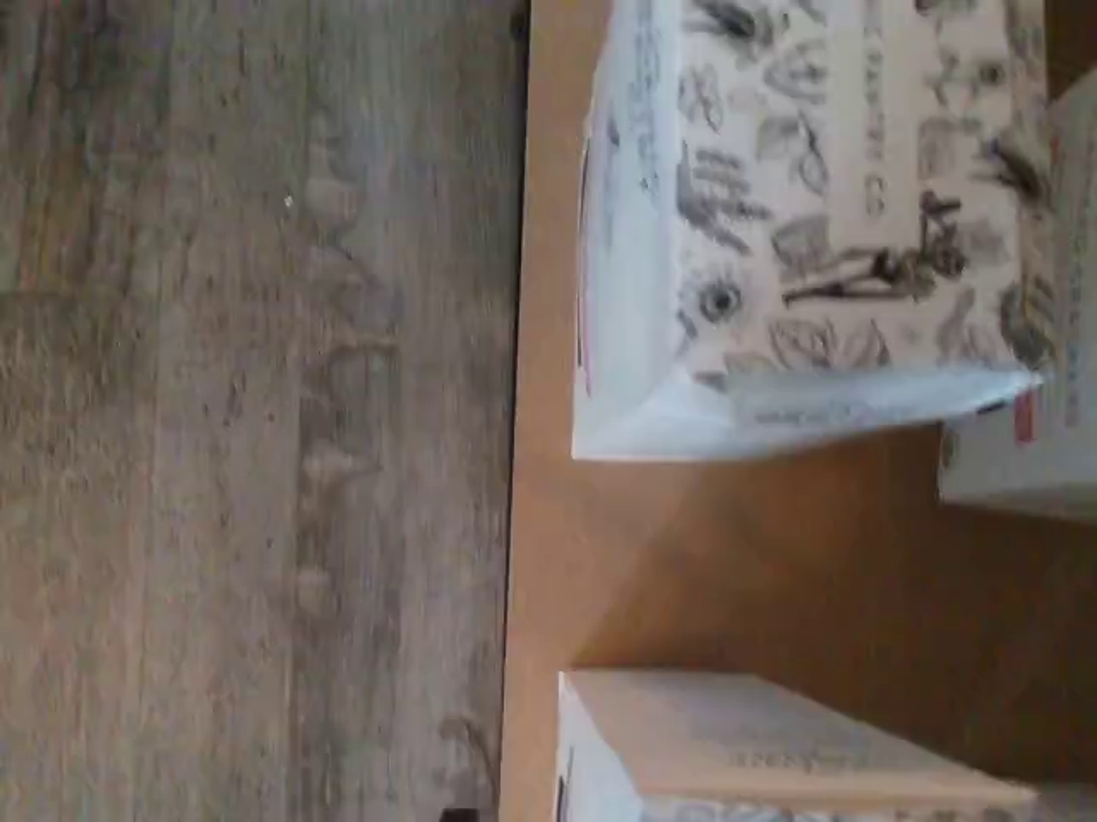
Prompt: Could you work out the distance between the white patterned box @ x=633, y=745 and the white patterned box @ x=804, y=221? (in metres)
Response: About 0.103 m

